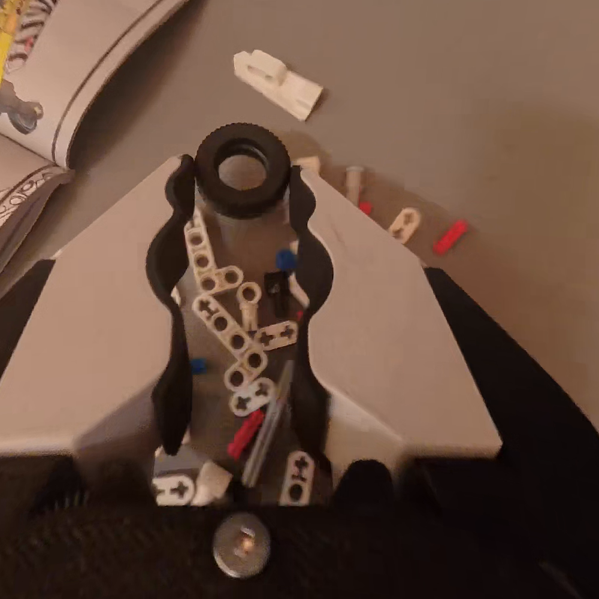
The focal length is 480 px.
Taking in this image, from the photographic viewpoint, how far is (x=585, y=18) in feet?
0.685

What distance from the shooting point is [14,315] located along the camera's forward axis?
3.12 inches

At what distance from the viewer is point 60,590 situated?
0.165 ft

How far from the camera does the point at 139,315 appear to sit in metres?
0.082

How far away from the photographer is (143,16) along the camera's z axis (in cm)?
15.5

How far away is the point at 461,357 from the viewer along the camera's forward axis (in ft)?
0.268

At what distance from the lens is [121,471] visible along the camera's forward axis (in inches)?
2.45

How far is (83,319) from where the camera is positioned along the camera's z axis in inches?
3.15
